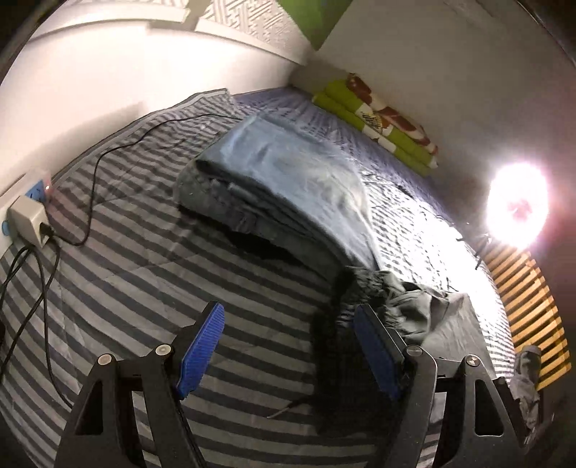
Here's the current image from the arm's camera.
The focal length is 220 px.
Is it the spot at pixel x=221, y=254 or the spot at pixel x=368, y=114 that's closer to the camera?
Answer: The spot at pixel x=221, y=254.
is the spot at pixel x=317, y=280 further away than 66 cm from cam
True or false?
Answer: False.
closest to cam between the spot at pixel x=154, y=199 and the spot at pixel x=275, y=398?
Answer: The spot at pixel x=275, y=398.
The spot at pixel x=108, y=189 is how far from the camera (centimetres)?
Answer: 21.0 cm.
How far off is the spot at pixel x=218, y=224 from the spot at pixel x=368, y=114 (centimetres)?
Answer: 127.9 cm.
